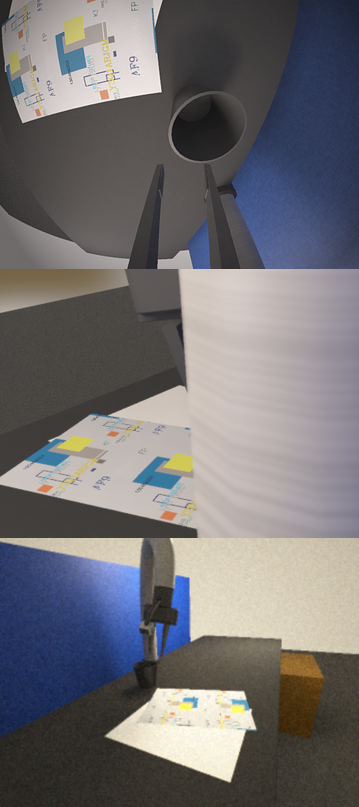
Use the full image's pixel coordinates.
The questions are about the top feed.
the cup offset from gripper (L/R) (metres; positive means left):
-0.034
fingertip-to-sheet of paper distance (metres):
0.207
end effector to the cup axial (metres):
0.099
